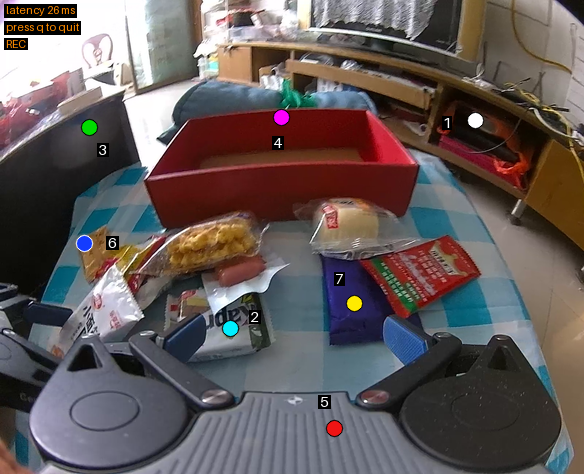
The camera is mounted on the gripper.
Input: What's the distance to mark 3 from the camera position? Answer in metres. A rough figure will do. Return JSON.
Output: {"estimate_m": 0.31}
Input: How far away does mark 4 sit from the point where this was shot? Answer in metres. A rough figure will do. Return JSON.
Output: {"estimate_m": 0.37}
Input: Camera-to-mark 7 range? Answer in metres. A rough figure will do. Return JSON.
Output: {"estimate_m": 0.21}
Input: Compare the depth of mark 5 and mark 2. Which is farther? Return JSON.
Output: {"estimate": "mark 2"}
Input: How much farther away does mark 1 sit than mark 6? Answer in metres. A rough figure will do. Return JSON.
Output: {"estimate_m": 0.43}
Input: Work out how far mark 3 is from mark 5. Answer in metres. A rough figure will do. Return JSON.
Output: {"estimate_m": 0.50}
